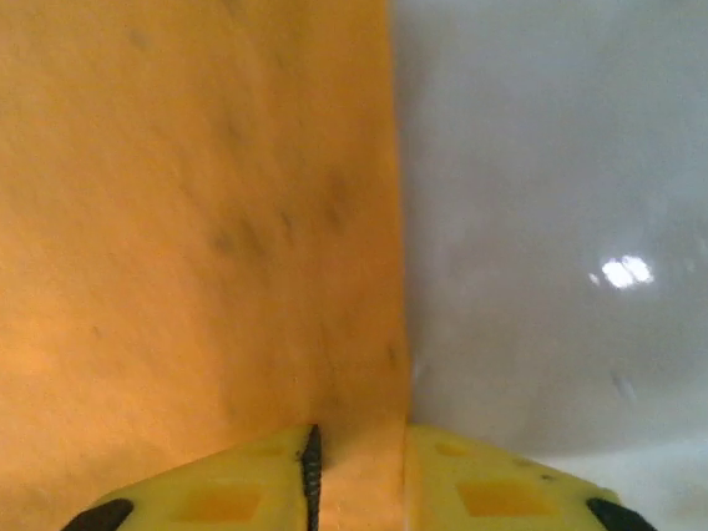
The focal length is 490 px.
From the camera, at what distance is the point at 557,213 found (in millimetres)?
71

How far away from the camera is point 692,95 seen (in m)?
0.062

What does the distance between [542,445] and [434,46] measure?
7.1 centimetres

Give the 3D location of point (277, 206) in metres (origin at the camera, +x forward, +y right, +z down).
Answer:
(0.074, -0.012, -0.009)

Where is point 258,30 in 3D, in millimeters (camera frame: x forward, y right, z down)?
(66, -13, -32)

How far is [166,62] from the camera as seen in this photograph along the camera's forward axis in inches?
2.69

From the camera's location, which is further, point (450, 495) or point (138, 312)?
point (138, 312)

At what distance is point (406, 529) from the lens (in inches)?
3.74

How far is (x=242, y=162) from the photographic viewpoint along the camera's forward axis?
72 mm

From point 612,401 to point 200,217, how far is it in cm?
7.5

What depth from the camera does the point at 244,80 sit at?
68mm

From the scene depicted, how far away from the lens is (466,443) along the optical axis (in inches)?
3.18

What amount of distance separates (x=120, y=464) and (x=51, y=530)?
0.031 m

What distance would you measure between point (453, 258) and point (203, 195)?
3.9 cm

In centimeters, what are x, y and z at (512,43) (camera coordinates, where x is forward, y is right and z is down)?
(6.2, 2.0, -2.9)

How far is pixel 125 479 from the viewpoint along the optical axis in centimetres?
10.4

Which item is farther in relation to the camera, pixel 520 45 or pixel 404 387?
pixel 404 387

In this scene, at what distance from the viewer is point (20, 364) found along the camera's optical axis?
9.3 cm

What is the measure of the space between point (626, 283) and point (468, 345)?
0.026 m

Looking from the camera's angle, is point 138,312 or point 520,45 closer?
point 520,45
